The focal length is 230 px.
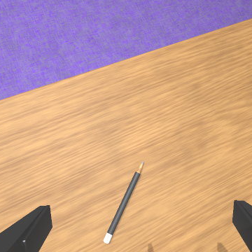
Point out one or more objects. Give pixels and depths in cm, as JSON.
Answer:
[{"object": "pen", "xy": [122, 205], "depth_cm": 31.8}]

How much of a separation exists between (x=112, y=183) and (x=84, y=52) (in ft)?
3.496

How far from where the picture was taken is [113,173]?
335 millimetres

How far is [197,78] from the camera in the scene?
38.4 centimetres

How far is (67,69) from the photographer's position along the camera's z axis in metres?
1.227

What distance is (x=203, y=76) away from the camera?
38.6 centimetres

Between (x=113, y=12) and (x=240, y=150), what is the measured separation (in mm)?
1227

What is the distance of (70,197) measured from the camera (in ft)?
1.056

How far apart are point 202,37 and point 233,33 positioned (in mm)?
66

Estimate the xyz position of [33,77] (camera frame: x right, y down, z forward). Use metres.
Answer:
(-0.463, -0.245, 1.199)

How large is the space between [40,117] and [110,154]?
11.4 cm

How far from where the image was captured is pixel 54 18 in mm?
1285

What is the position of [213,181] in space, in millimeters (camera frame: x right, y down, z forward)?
(137, 88, 346)

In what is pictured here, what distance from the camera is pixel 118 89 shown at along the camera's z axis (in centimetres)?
36.4

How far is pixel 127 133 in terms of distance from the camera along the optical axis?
1.146 feet
